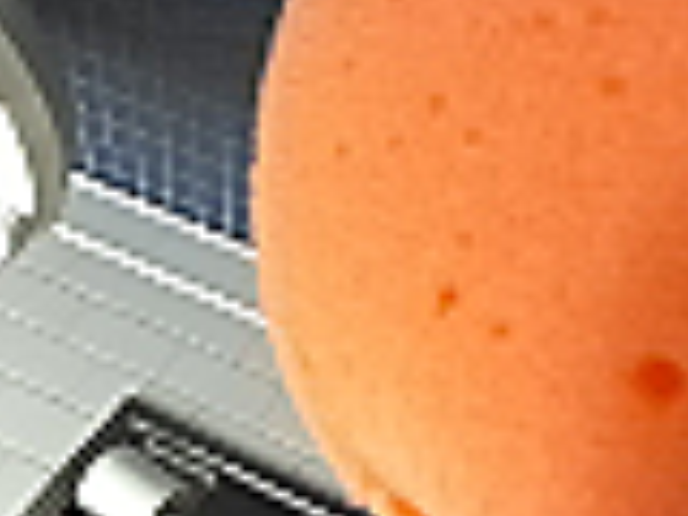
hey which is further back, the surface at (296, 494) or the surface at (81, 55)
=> the surface at (81, 55)
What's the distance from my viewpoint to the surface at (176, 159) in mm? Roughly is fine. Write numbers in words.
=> one thousand two hundred two millimetres
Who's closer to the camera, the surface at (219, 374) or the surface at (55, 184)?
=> the surface at (55, 184)
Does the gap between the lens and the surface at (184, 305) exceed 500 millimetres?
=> yes
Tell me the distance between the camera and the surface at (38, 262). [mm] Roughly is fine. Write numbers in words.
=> one thousand two hundred forty-five millimetres
